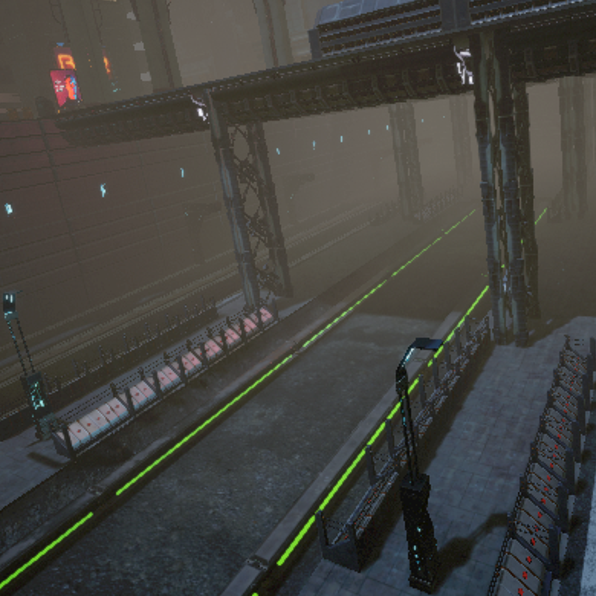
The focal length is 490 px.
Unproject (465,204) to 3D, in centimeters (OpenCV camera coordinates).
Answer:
(1676, -943, 4619)

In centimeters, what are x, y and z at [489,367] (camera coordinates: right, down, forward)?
(724, 255, 1805)

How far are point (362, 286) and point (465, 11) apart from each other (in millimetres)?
17709

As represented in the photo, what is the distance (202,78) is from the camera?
6963cm

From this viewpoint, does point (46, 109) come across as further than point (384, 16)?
Yes

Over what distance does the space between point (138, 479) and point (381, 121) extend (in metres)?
55.1

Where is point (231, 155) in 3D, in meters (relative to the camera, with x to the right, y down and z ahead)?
(-3.22, -7.21, 24.25)

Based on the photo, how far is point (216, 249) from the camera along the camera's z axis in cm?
4214

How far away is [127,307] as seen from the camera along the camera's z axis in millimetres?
33043

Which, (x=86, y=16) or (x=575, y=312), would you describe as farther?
(x=86, y=16)

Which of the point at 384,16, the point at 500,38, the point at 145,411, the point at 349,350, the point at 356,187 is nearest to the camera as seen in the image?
the point at 500,38

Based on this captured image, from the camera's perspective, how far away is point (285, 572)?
13.6 m

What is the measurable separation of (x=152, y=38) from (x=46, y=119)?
27.0 feet

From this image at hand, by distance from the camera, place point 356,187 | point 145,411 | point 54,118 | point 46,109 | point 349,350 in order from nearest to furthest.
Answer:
point 145,411, point 349,350, point 54,118, point 46,109, point 356,187

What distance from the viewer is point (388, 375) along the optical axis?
69.6ft

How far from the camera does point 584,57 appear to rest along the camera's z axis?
44.0 ft

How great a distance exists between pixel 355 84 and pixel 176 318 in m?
14.7

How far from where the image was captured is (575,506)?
466 inches

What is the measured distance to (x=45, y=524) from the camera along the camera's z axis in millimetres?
16457

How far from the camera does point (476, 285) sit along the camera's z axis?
26.5 meters

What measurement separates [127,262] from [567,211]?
104 feet

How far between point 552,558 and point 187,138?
36.0 meters

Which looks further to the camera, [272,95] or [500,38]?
[272,95]
